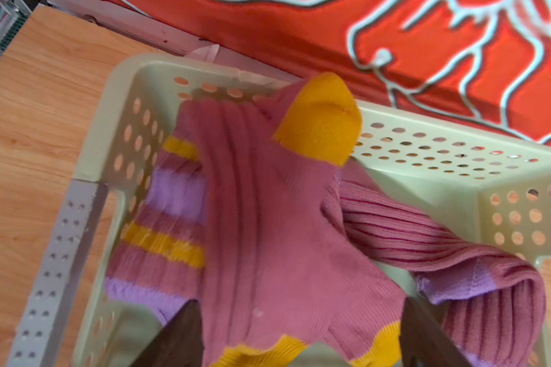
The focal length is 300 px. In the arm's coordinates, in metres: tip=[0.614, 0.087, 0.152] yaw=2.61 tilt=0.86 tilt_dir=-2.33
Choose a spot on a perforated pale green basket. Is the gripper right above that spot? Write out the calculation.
Perforated pale green basket: at (505, 189)
Going straight down, the gripper lands at: (271, 297)
Gap right in the image: about 0.194 m
Gap up in the image: about 0.068 m
Image right, in the arm's axes = (cos(yaw), sin(yaw)) = (cos(2.61), sin(2.61)) = (-0.862, 0.507)
Image up, in the arm's axes = (-sin(yaw), cos(yaw)) = (-0.507, -0.862)
Move = gap right * image right + gap up * image up = 0.194 * (-0.862, 0.507) + 0.068 * (-0.507, -0.862) = (-0.202, 0.040) m
Target = tip + move = (0.614, 0.087) + (-0.202, 0.040) = (0.412, 0.127) m
Distance to move = sqrt((-0.202)^2 + 0.040^2) = 0.206 m
Lined up (within 0.02 m)? 0.206 >= 0.02, so no
